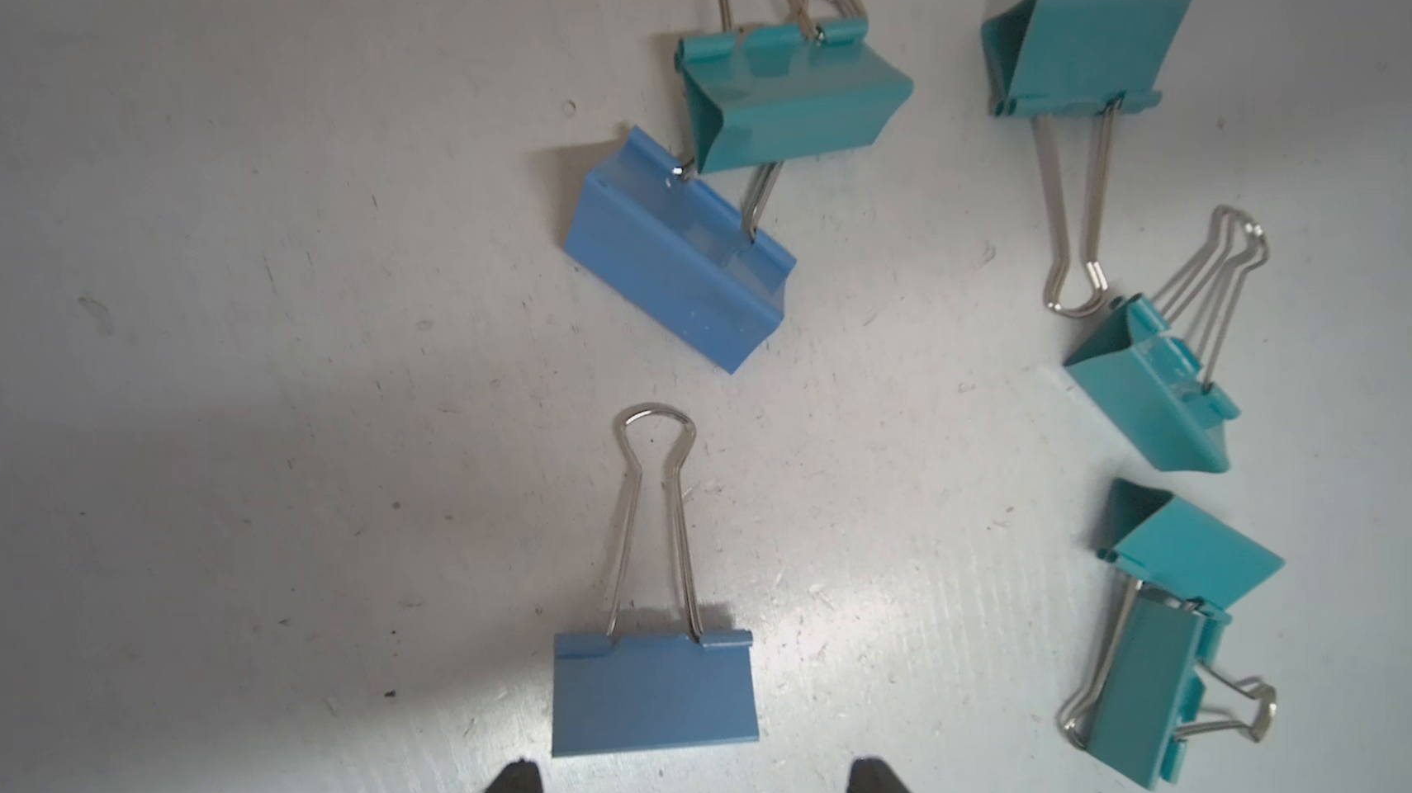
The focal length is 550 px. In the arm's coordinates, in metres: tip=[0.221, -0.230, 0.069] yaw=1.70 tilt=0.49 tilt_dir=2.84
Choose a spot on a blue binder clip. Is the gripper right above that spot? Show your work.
Blue binder clip: pixel (646, 691)
Going straight down, the gripper lands at: (627, 669)
Offset right in the image ≈ 0.004 m
Offset up in the image ≈ -0.005 m
Image right, in the arm's axes = (cos(yaw), sin(yaw)) = (cos(1.70), sin(1.70)) = (-0.129, 0.992)
Image up, in the arm's axes = (-sin(yaw), cos(yaw)) = (-0.992, -0.129)
Move = offset right × image right + offset up × image up = 0.004 × (-0.129, 0.992) + (-0.005) × (-0.992, -0.129) = (0.004, 0.005) m
Goal = tip + move = (0.221, -0.230) + (0.004, 0.005) = (0.225, -0.225) m
Distance to move = √(0.004² + 0.005²) = 0.006 m
Lined up (within 0.02 m)? 0.006 < 0.02, so yes
